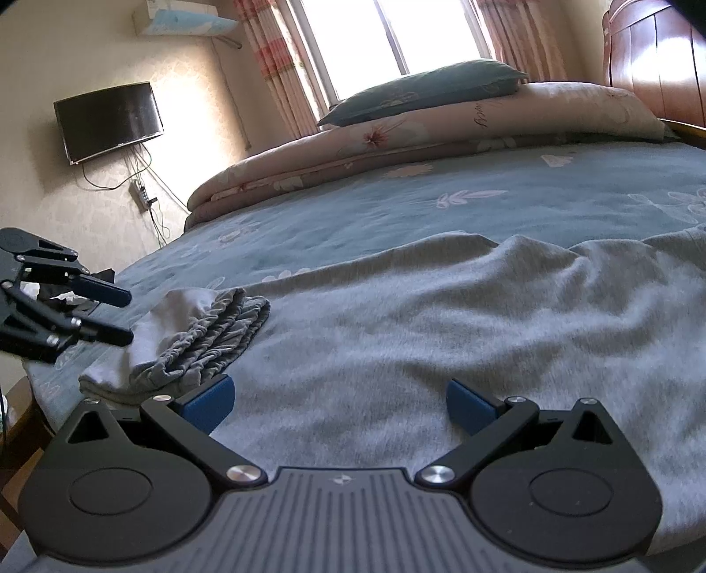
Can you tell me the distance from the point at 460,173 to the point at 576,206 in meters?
0.346

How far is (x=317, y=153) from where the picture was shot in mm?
1020

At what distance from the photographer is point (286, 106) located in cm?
233.2

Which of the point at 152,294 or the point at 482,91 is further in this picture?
the point at 482,91

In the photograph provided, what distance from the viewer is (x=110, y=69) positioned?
4.261 feet

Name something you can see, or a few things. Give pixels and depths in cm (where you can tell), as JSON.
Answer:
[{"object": "TV", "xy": [110, 119], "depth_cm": 132.9}, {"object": "dark green pillow", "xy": [424, 88], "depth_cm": 81.5}, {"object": "grey garment", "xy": [441, 318], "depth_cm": 20.2}, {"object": "wooden headboard", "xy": [653, 62]}, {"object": "folded pink floral quilt", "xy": [419, 132], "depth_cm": 82.3}, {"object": "blue floral bedsheet", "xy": [397, 199]}]

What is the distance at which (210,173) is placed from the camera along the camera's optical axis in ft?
6.986

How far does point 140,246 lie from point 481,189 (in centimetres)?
186.7

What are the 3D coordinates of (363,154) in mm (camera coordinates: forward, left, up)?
(947, -68, 456)

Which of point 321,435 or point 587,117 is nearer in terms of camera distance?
point 321,435

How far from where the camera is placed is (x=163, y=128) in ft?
5.496

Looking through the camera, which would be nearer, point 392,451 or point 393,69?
point 392,451

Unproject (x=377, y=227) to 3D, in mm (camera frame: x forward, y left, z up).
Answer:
(448, -49, 104)

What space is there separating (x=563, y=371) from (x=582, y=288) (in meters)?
0.079

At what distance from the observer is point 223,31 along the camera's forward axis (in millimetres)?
1930

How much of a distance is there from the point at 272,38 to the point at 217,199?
1.858m

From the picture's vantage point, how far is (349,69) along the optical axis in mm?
2191

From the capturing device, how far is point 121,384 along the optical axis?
0.230 metres
